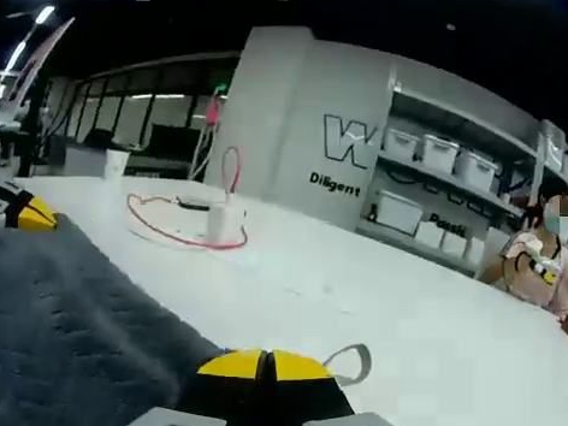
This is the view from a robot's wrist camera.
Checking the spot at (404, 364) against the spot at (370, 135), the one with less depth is the spot at (404, 364).
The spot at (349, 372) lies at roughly 163mm from the camera.
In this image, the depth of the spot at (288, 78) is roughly 2420mm.
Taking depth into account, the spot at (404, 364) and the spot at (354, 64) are 2856mm apart.
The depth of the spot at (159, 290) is 198mm.
